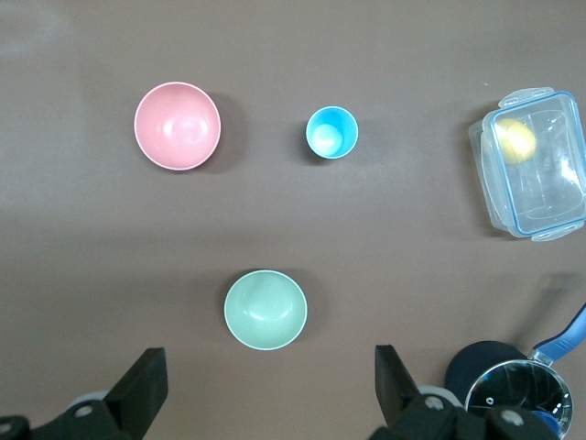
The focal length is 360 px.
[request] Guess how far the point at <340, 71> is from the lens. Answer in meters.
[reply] 0.594 m.
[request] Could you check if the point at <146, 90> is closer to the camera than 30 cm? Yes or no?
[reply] No.
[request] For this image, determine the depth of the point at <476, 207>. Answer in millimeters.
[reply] 616 mm.
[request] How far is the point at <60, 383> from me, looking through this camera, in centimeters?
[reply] 63.9 cm.
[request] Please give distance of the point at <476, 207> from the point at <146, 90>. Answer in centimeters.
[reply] 60.1 cm.
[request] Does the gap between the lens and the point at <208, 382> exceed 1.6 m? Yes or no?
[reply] No.
